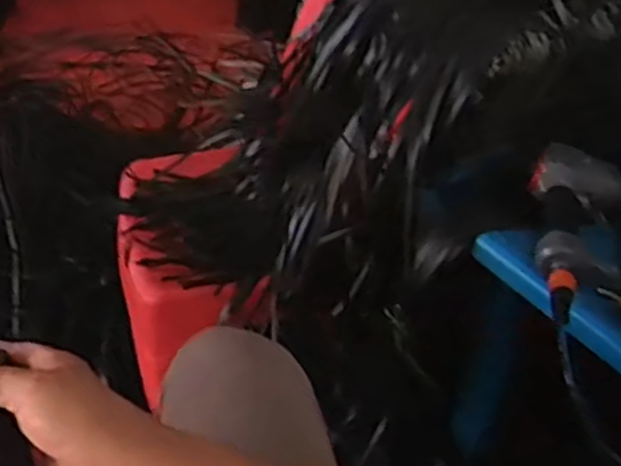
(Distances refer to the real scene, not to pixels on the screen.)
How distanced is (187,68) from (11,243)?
953 mm

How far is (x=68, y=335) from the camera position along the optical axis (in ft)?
3.998

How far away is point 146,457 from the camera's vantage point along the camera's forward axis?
1.320ft

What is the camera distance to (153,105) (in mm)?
1994

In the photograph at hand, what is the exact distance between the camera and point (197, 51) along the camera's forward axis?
2.256m

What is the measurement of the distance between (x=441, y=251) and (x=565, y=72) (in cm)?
29.7

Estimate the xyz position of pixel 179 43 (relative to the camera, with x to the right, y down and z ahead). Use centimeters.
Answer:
(-39.3, -57.2, 228.2)

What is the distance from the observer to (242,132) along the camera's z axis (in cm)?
142.1

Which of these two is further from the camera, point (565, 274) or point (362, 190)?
point (362, 190)

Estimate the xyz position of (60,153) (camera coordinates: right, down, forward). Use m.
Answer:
(-0.548, -0.175, 1.670)

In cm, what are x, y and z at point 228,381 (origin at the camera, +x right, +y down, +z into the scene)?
(-7.6, 13.9, 70.9)

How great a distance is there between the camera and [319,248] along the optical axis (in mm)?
989

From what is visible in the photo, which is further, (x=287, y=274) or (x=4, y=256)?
(x=4, y=256)

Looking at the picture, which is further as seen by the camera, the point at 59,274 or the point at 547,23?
the point at 59,274

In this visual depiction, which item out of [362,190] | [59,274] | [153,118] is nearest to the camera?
[362,190]

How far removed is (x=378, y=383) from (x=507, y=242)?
0.336 metres

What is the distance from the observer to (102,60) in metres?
2.230

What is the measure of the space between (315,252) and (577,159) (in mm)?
350

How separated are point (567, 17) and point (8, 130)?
136.6 cm

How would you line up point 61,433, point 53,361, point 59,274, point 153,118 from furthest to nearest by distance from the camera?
1. point 153,118
2. point 59,274
3. point 53,361
4. point 61,433

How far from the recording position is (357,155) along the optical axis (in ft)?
3.006

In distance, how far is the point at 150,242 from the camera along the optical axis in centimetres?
111.6

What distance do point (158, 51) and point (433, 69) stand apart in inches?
60.57
